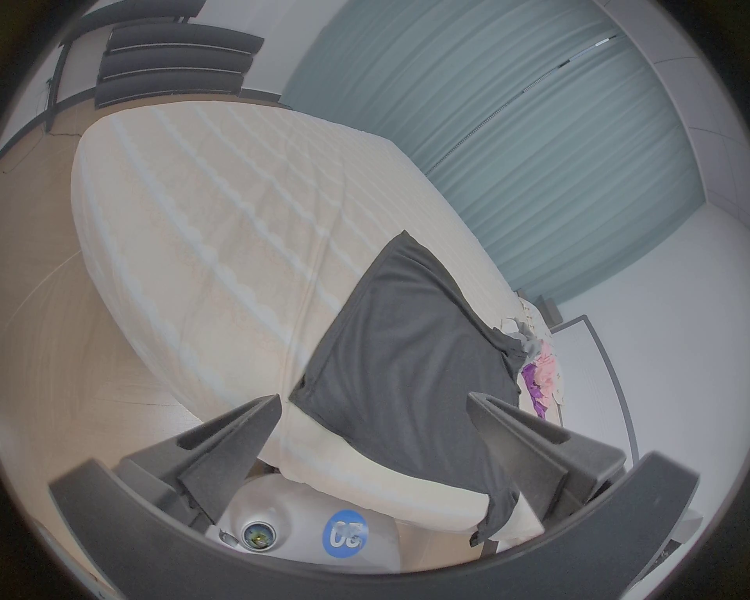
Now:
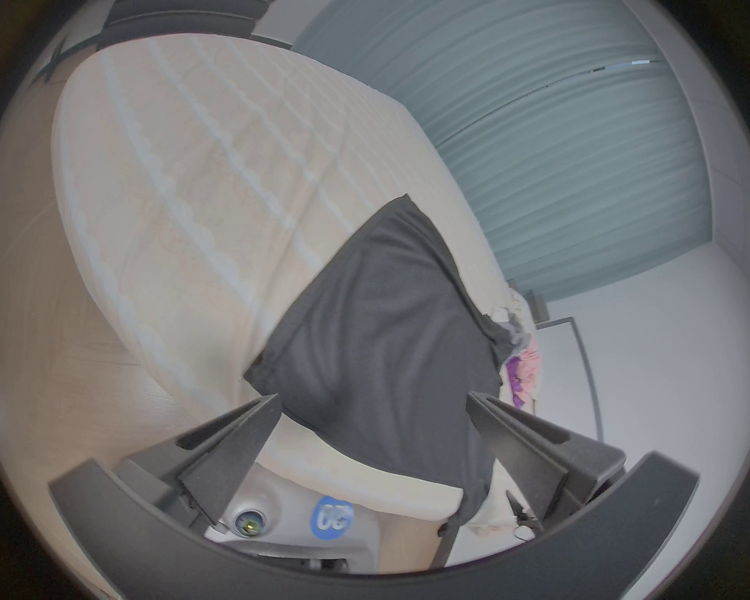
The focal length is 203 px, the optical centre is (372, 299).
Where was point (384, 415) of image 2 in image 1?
[404, 426]
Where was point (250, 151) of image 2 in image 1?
[270, 217]
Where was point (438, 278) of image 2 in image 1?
[442, 302]
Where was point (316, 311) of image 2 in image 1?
[340, 344]
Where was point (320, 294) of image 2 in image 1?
[342, 330]
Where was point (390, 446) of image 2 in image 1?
[413, 453]
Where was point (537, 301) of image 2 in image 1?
[548, 305]
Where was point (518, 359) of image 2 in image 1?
[533, 365]
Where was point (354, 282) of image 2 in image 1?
[368, 317]
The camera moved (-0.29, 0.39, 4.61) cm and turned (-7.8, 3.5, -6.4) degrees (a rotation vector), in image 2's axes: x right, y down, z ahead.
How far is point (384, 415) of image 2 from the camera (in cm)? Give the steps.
Same point in image 1: (404, 426)
Lens distortion: too large to triangulate
Estimated depth ≈ 18.9 cm
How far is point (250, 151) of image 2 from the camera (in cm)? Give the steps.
Same point in image 1: (270, 217)
Lens distortion: too large to triangulate
Estimated depth ≈ 16.4 cm
